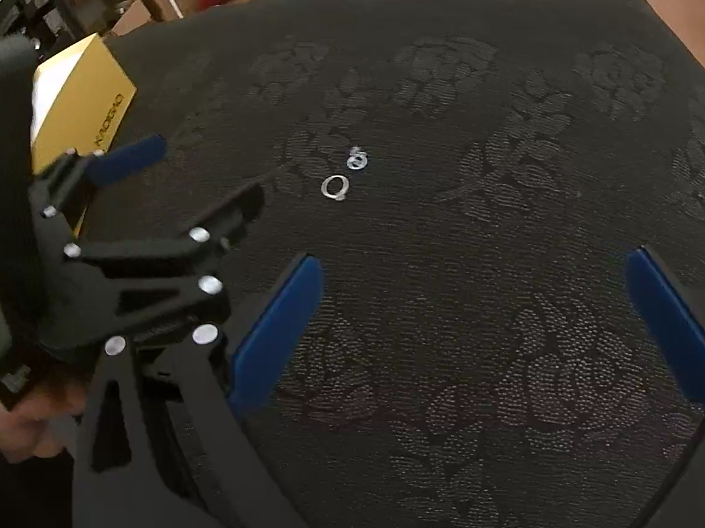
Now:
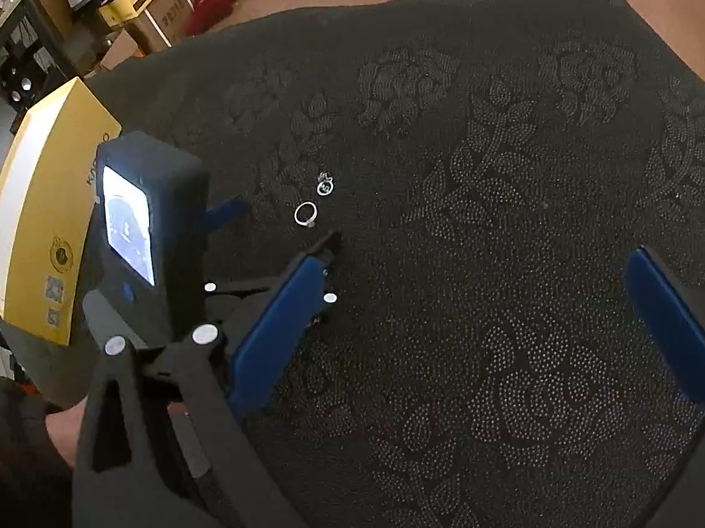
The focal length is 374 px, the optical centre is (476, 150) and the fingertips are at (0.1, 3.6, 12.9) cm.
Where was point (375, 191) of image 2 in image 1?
[409, 168]
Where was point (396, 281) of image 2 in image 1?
[428, 260]
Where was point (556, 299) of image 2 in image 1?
[587, 285]
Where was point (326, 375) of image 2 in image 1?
[348, 354]
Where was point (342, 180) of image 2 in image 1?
[375, 155]
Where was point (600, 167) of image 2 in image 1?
[629, 163]
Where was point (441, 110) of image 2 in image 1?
[478, 95]
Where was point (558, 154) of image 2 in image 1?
[591, 147]
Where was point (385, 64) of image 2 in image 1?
[422, 47]
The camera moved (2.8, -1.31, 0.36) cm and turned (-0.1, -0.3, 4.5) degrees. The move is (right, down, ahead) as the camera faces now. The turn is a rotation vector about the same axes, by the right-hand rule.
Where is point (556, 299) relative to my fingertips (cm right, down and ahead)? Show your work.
In image 1: (587, 285)
Lens distortion: too large to triangulate
Estimated depth ≈ 21.5 cm
Right of the camera ≈ 5.0 cm
Down from the camera ≈ 9.3 cm
From the fingertips = (right, down, depth) - fingertips = (5.0, 9.3, 21.5) - (0.1, 3.6, 12.9) = (4.9, 5.7, 8.6) cm
Between the fingers? no
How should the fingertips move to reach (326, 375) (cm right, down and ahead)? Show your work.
In image 1: (348, 354)
Lens distortion: too large to triangulate
Estimated depth ≈ 19.2 cm
Right of the camera ≈ -9.5 cm
Down from the camera ≈ 14.4 cm
From the fingertips = (right, down, depth) - fingertips = (-9.5, 14.4, 19.2) - (0.1, 3.6, 12.9) = (-9.6, 10.8, 6.3) cm
Between the fingers? no
